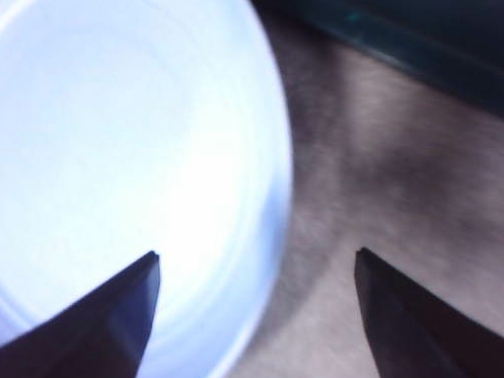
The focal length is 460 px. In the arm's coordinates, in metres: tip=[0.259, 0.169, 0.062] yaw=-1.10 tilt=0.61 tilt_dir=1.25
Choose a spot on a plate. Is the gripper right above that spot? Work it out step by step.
Plate: at (96, 146)
Going straight down, the gripper lands at: (305, 246)
Offset right in the picture ≈ -0.090 m
Offset up in the picture ≈ 0.035 m
Picture right, in the arm's axes = (cos(yaw), sin(yaw)) = (cos(-1.10), sin(-1.10)) = (0.454, -0.891)
Picture up, in the arm's axes = (-sin(yaw), cos(yaw)) = (0.891, 0.454)
Move = offset right * picture right + offset up * picture up = -0.090 * (0.454, -0.891) + 0.035 * (0.891, 0.454) = (-0.010, 0.096) m
Goal = tip + move = (0.259, 0.169) + (-0.010, 0.096) = (0.249, 0.265) m
Length of the move = sqrt((-0.010)^2 + 0.096^2) = 0.097 m
Lined up (within 0.02 m)? 0.097 >= 0.02, so no
